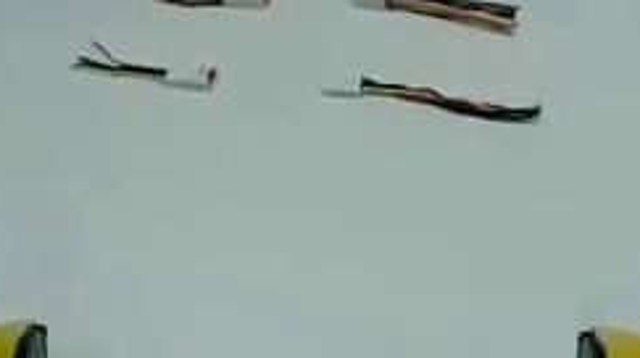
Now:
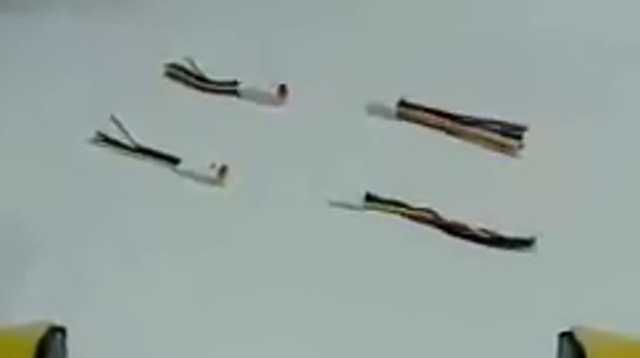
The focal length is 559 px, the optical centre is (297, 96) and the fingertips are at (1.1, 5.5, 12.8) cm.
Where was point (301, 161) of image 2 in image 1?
[291, 56]
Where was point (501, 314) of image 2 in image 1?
[512, 187]
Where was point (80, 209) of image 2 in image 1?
[66, 136]
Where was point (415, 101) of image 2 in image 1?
out of view
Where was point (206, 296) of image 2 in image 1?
[203, 199]
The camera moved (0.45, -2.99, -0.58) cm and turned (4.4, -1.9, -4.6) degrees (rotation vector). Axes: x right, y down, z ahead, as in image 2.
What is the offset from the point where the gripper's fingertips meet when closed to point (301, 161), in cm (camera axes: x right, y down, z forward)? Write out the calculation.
Same point in image 1: (291, 56)
Lens distortion: small
With the camera's turn undone = (291, 56) rotated by (-4.4, 1.9, 4.6) degrees = (311, 99)
Disparity in y = 99 - 161 = -62 px
Pixels from centre = 99 - 96 = 3 px
Depth = (focal length × move down - pixels from centre × move ahead) / disparity = (559 × (-2.99) - 3 × (-0.58)) / (-62) = (-1671.41 - (-1.74)) / (-62) = -1669.67 / (-62) = 26.9 cm
Right of the camera = (x - centre x) × depth / focal length = (301 - 297) × 26.9 / 559 = 0.2 cm
Down from the camera = (y - centre y) × depth / focal length = (161 - 96) × 26.9 / 559 = 3.1 cm
From the fingertips = (right, down, depth) - fingertips = (0.2, 3.1, 26.9) - (1.1, 5.5, 12.8) = (-0.9, -2.4, 14.1) cm
Between the fingers? no
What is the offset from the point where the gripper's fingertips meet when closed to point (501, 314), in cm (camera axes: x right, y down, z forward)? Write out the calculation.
Same point in image 1: (512, 187)
Lens distortion: too large to triangulate
Depth by eye ≈ 19.3 cm
Right of the camera ≈ 7.8 cm
Down from the camera ≈ 8.4 cm
From the fingertips = (right, down, depth) - fingertips = (7.8, 8.4, 19.3) - (1.1, 5.5, 12.8) = (6.7, 2.9, 6.5) cm
Between the fingers? no
